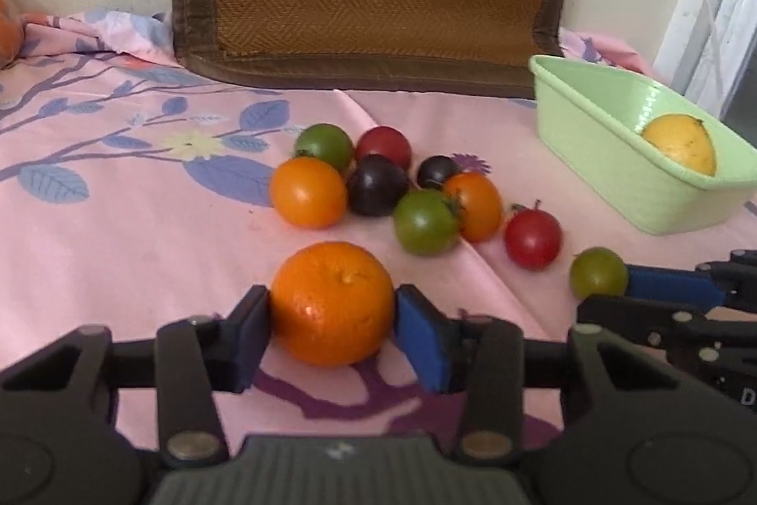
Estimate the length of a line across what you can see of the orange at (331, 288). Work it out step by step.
Physical size ~ 3.9 cm
Edges: (329, 242), (336, 367)
Apparent size = sqrt((336 - 329)**2 + (367 - 242)**2) = 125 px
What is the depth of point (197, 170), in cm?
23.7
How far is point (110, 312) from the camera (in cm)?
15.6
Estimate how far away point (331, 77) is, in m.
0.362
